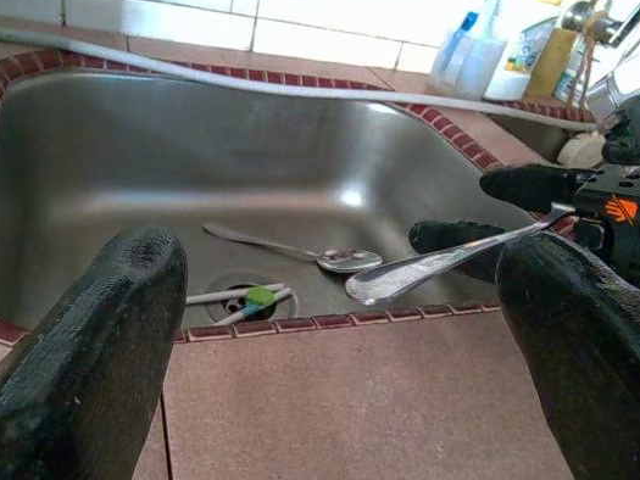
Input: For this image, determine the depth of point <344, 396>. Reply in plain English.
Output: It's roughly 20.2 cm from the lens.
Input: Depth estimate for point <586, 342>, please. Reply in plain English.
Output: The depth is 7.4 cm.
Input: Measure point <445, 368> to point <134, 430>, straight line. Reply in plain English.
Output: Best guess: 17.8 cm.
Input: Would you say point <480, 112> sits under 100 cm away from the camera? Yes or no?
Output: Yes.
